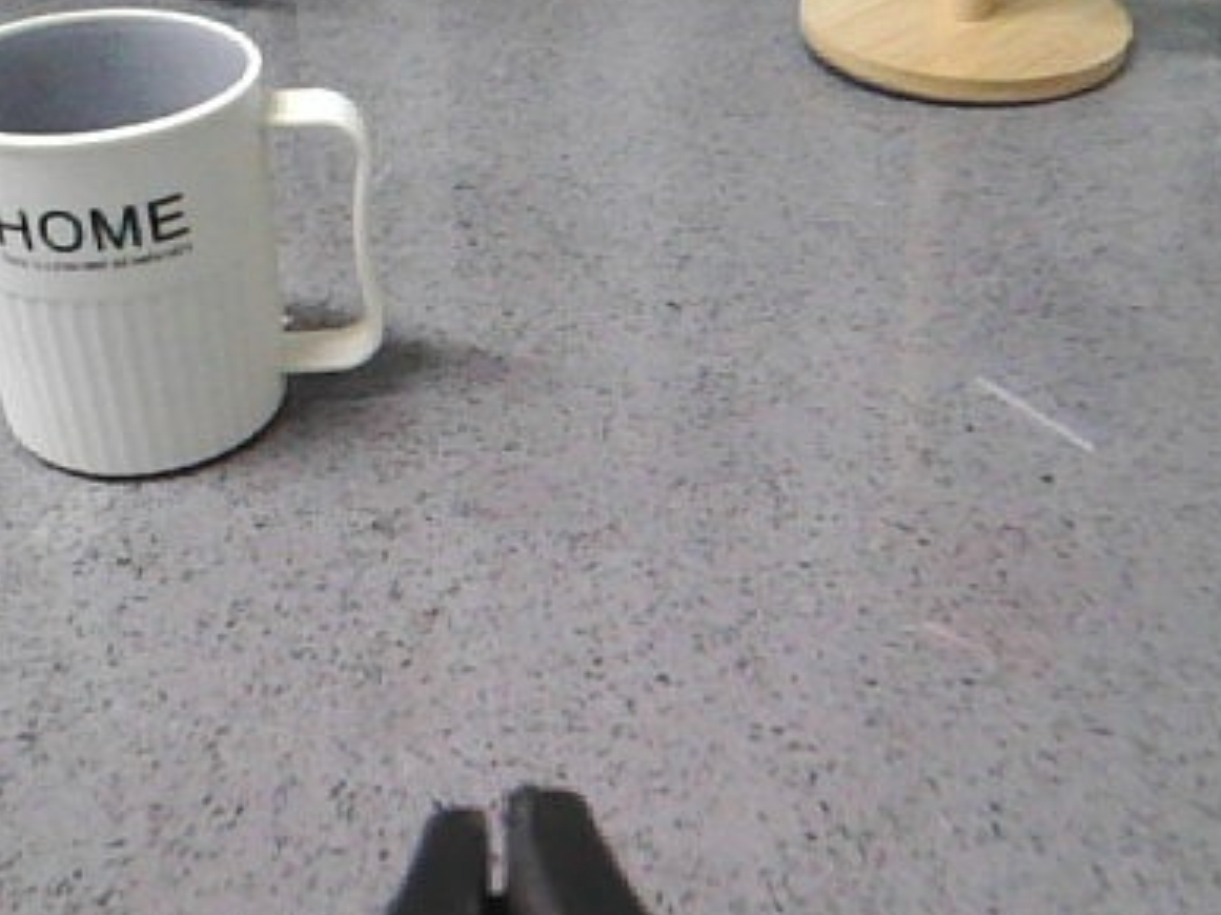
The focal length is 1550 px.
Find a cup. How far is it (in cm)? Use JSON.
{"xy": [99, 140], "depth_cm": 34.0}
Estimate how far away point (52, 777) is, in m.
0.320
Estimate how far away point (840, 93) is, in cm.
58.8
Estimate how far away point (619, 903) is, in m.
0.096
